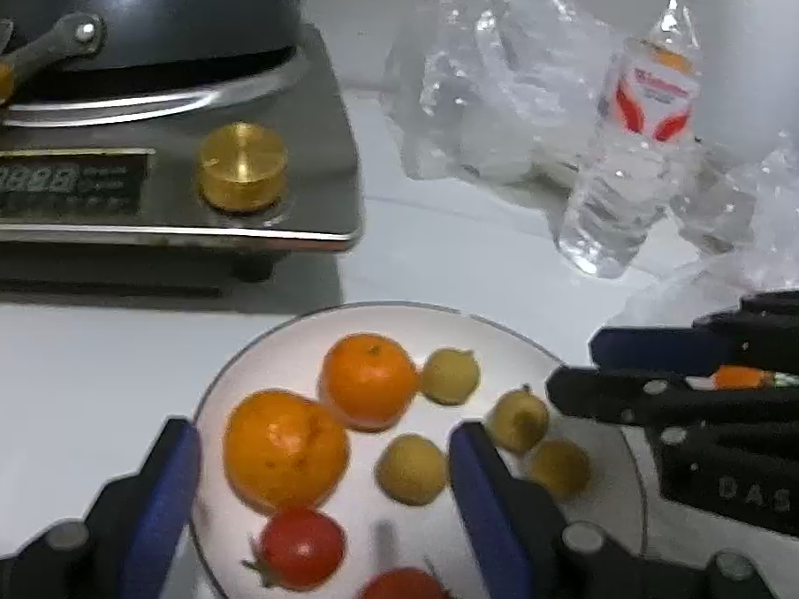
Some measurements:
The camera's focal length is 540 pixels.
1. If tape were laid horizontally from the left edge of the picture, which would it reach only using more tape, the orange at (286, 450) or the smooth round yellow fruit at (409, 469)?
the smooth round yellow fruit
2. If the camera image is displayed rotated a half-turn, which side, left or right, would the smooth round yellow fruit at (409, 469) be on relative to the orange at (286, 450)?
left
3. If pixel rows were numbered from the bottom of the photo upward, which of the shiny red tomato at (301, 545) or the orange at (286, 450) would sit on a lower-numbered row?
the shiny red tomato
